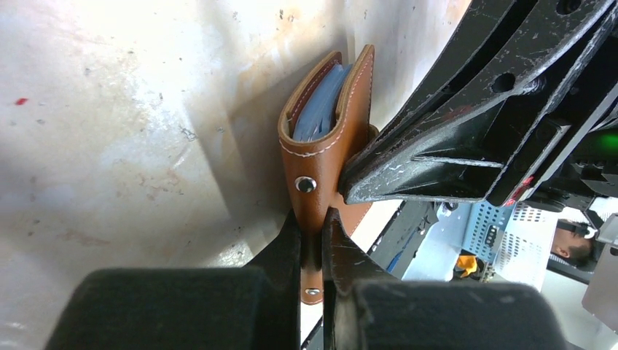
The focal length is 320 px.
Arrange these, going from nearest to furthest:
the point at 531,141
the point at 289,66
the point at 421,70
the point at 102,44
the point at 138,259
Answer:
the point at 102,44 < the point at 138,259 < the point at 289,66 < the point at 531,141 < the point at 421,70

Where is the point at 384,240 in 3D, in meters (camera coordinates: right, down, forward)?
(0.065, 0.061, 0.291)

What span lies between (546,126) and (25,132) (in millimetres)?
182

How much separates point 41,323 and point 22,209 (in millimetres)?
32

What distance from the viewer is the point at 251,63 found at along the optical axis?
107 millimetres

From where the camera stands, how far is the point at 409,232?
0.34 metres

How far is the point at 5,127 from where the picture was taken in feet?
0.21

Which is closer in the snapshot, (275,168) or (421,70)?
(275,168)

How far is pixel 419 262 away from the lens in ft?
1.46

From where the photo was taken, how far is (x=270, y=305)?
43 mm

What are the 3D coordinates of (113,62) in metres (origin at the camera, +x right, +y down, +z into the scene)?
(-0.048, -0.027, 0.074)

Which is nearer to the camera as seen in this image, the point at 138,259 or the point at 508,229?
the point at 138,259

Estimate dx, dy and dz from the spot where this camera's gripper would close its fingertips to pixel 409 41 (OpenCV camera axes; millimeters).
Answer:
(63, -107, 56)

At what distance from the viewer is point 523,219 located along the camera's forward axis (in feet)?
2.22

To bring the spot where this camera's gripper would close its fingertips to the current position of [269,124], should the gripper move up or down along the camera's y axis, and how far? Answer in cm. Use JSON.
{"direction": "up", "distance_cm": 3.9}

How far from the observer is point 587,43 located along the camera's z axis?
0.12 m

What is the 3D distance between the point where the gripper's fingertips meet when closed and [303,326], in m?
0.10

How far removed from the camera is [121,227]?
0.290 feet

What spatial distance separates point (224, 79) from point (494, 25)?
0.384 feet

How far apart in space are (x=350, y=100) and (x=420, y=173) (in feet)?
0.18

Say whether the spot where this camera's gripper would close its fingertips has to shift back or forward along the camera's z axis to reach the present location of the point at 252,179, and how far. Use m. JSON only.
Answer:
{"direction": "back", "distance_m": 0.023}

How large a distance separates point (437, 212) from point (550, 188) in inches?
5.46

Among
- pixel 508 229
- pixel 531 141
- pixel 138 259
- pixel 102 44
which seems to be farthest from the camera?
pixel 508 229

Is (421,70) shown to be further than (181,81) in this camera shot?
Yes

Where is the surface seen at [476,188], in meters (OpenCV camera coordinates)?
(0.087, 0.007, 0.167)

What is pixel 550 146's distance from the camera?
0.14 meters
